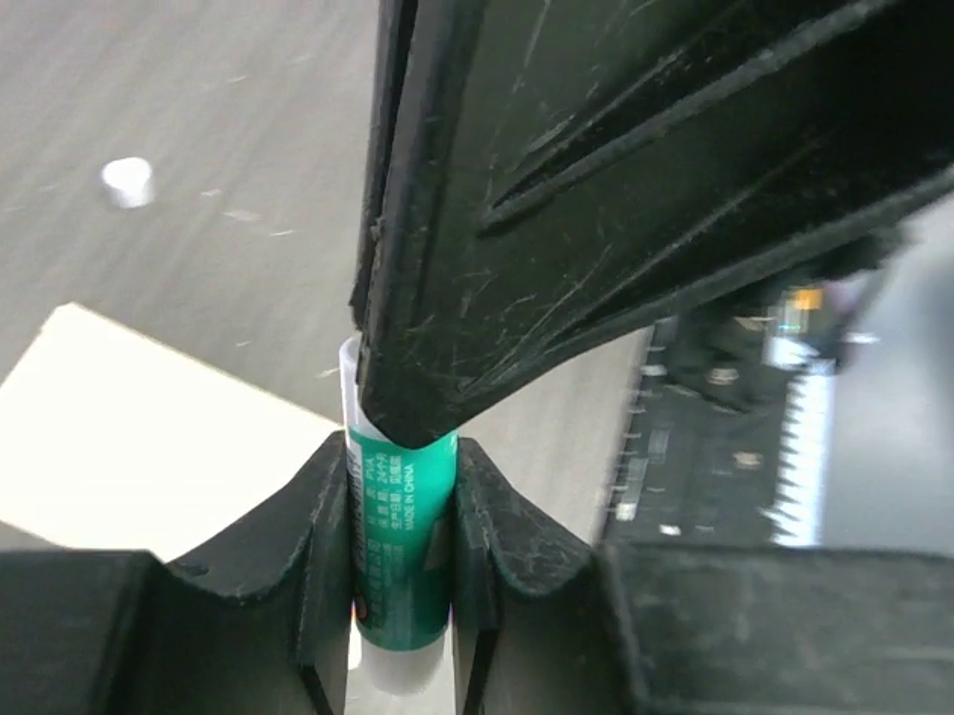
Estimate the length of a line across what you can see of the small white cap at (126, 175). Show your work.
Actual span ≈ 2.8 cm
Opposite edges: (125, 158), (130, 208)
Span in the image = √((130 − 125)² + (208 − 158)²) = 50 px
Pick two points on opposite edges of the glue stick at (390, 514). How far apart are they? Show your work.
Actual span ≈ 1.4 cm
Opposite edges: (354, 517), (447, 511)
Span in the image = √((447 − 354)² + (517 − 511)²) = 93 px
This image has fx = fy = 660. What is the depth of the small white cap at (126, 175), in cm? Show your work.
Distance from the camera = focal length × actual span / span in the image = 660 × 2.8 / 50 = 37.0 cm
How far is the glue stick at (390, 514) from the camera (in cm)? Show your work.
Distance from the camera = focal length × actual span / span in the image = 660 × 1.4 / 93 = 9.9 cm
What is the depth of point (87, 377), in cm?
34.2
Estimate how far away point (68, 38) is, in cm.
42.2
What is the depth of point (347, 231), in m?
0.411
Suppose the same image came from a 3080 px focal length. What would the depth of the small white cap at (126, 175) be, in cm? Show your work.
Distance from the camera = focal length × actual span / span in the image = 3080 × 2.8 / 50 = 172.5 cm
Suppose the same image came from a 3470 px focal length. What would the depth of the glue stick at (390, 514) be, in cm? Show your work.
Distance from the camera = focal length × actual span / span in the image = 3470 × 1.4 / 93 = 52.2 cm
